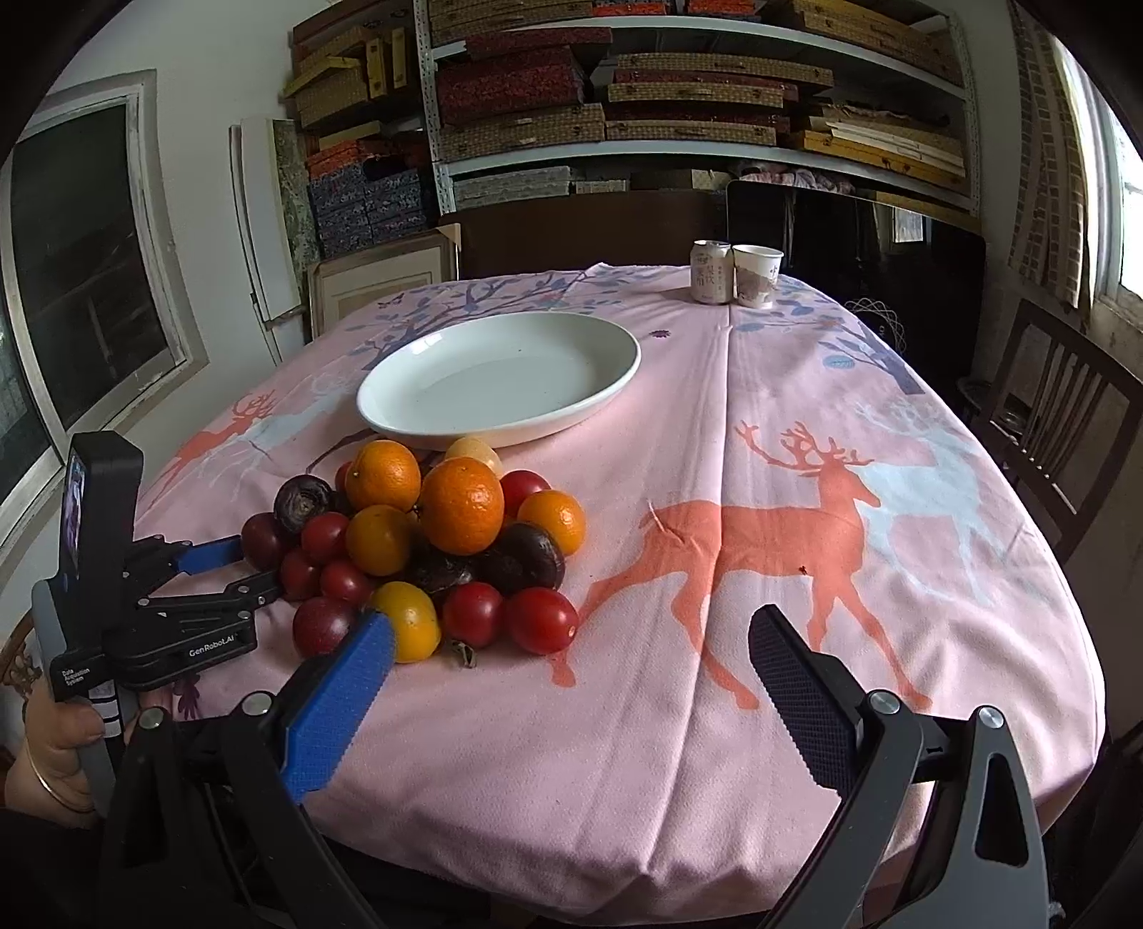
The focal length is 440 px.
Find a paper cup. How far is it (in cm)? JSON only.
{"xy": [756, 262], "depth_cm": 51.0}
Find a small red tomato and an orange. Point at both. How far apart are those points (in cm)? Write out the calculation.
Small red tomato: at (541, 620), depth ~ 18.0 cm
Orange: at (462, 498), depth ~ 18.7 cm
Difference across the image ~ 6.2 cm
Depth difference = 18.7 - 18.0 = 0.7 cm
Distance = sqrt(difference across the image**2 + depth difference**2) = sqrt(6.2**2 + 0.7**2) = 6.2 cm
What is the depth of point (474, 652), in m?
0.187
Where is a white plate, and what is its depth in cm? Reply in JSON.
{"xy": [509, 379], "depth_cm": 41.1}
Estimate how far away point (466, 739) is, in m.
0.150
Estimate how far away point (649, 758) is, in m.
0.139
